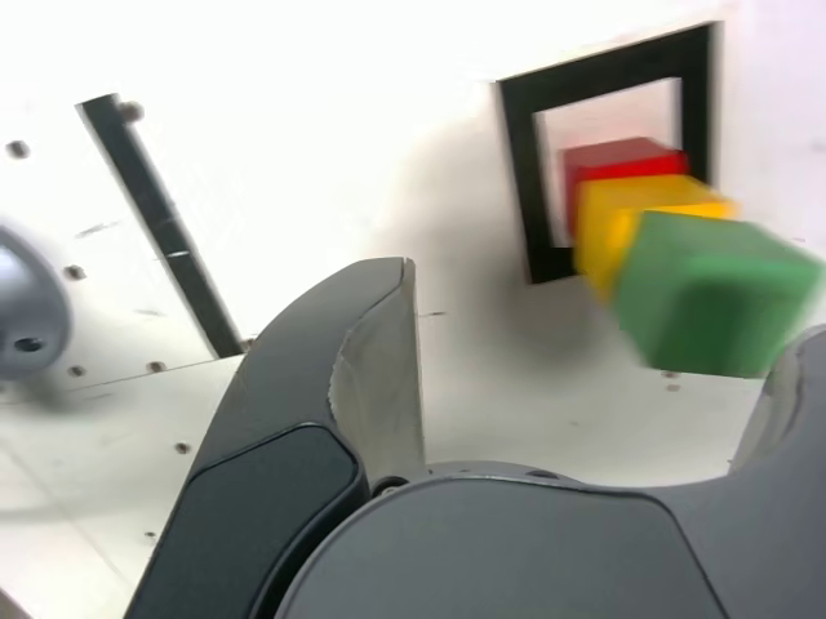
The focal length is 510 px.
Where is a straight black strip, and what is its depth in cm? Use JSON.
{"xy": [121, 147], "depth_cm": 24.4}
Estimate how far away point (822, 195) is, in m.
0.250
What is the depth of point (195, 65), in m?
0.226
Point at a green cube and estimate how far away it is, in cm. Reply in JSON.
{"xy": [713, 293], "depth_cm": 13.8}
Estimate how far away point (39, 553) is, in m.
0.399
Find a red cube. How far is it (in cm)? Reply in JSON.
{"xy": [635, 155], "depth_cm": 21.4}
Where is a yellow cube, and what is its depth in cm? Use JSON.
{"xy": [612, 205], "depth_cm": 18.1}
